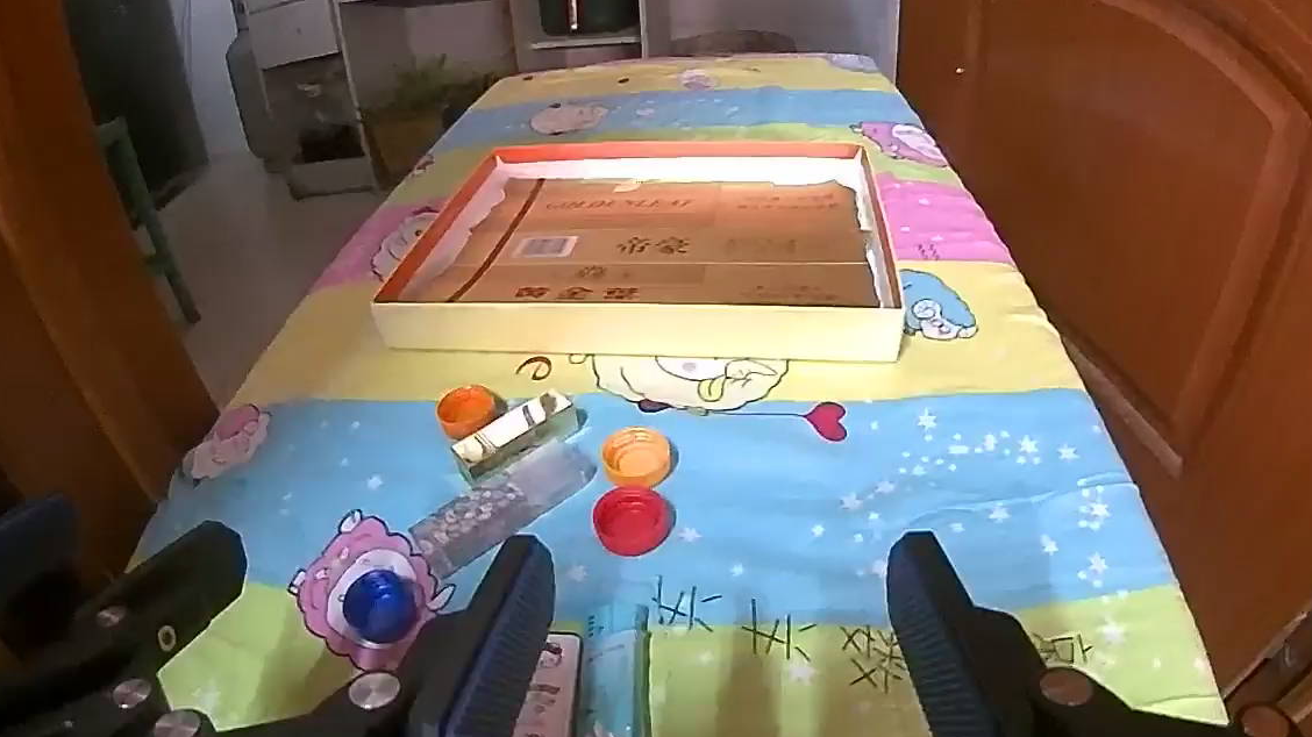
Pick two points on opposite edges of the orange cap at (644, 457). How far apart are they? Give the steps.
Physical span: about 3.3 cm
Opposite edges: (600, 457), (671, 457)
Span in the image = 671 - 600 = 71 px
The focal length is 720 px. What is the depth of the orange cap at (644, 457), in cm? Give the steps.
Depth = focal length * physical span / span in the image = 720 * 3.3 / 71 = 33.5 cm
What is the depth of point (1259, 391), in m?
0.48
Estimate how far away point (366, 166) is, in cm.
182.6
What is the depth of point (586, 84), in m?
0.81
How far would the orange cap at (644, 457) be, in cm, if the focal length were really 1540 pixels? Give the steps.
Depth = focal length * physical span / span in the image = 1540 * 3.3 / 71 = 71.6 cm
